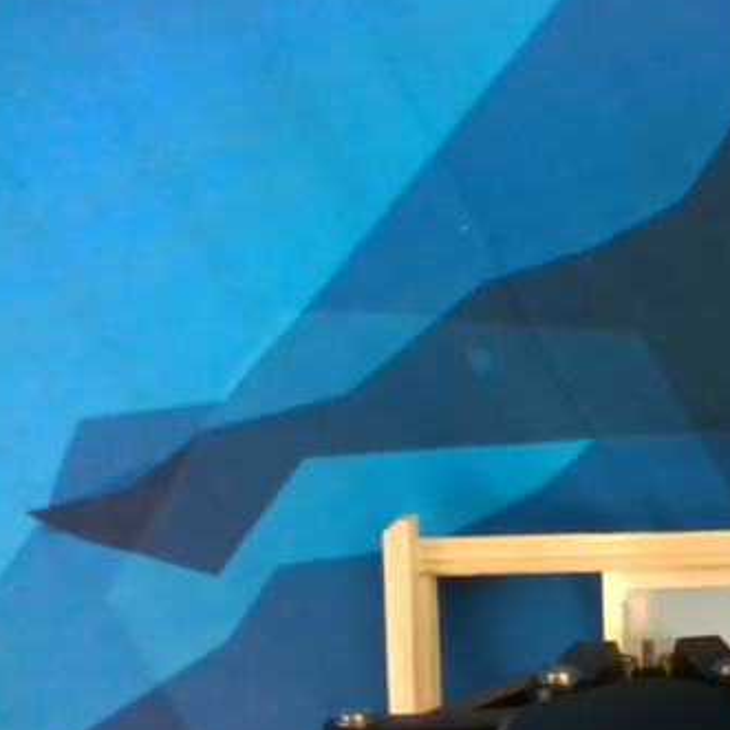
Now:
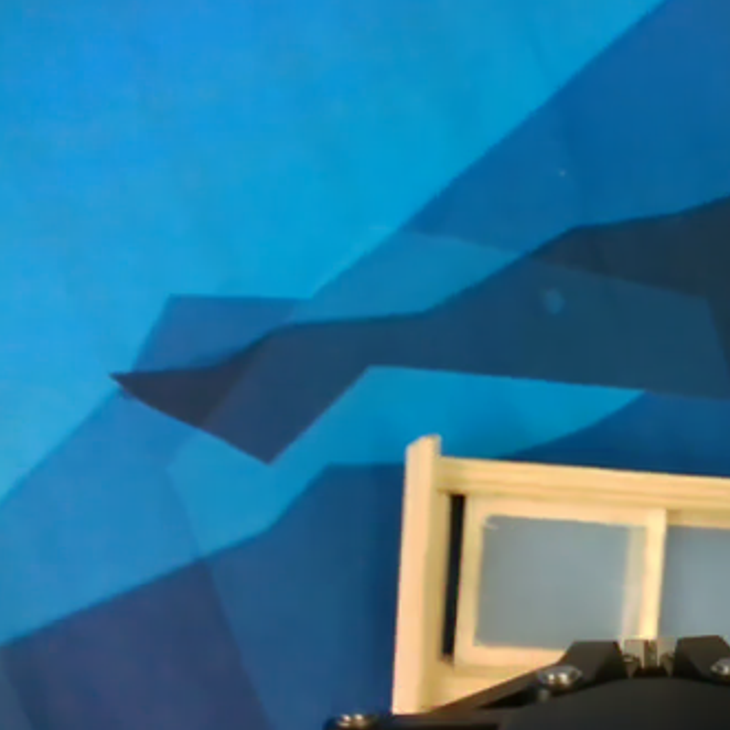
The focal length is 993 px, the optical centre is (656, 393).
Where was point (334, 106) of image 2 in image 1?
[216, 195]
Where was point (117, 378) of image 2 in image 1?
[36, 515]
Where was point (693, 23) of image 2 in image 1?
[579, 46]
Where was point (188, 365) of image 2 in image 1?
[109, 488]
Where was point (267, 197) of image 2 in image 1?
[163, 300]
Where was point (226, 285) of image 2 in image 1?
[134, 399]
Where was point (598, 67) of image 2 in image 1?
[487, 108]
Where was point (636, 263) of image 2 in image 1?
[560, 307]
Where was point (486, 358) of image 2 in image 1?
[419, 431]
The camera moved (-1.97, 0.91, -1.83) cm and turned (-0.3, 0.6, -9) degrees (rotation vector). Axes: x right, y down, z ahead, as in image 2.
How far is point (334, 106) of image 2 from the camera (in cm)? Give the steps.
Match in image 1: (216, 195)
Lens distortion: small
Without the rotation = (216, 195) rotated by (0.3, -0.6, 9) degrees = (240, 121)
Disparity in x = 240 − 334 = -94 px
Pixels from centre = 240 − 656 = -416 px
Depth = (focal length × move right − pixels from centre × move ahead) ÷ disparity = (993 × (-1.97) − (-416) × (-1.83)) ÷ (-94) = (-1956.21 − 761.28) ÷ (-94) = -2717.49 ÷ (-94) = 28.9 cm
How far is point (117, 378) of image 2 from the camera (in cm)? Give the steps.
Match in image 1: (36, 515)
Lens distortion: small
Without the rotation = (36, 515) rotated by (0.3, -0.6, 9) degrees = (11, 411)
Disparity in x = 11 − 117 = -106 px
Pixels from centre = 11 − 656 = -645 px
Depth = (focal length × move right − pixels from centre × move ahead) ÷ disparity = (993 × (-1.97) − (-645) × (-1.83)) ÷ (-106) = (-1956.21 − 1180.35) ÷ (-106) = -3136.56 ÷ (-106) = 29.6 cm
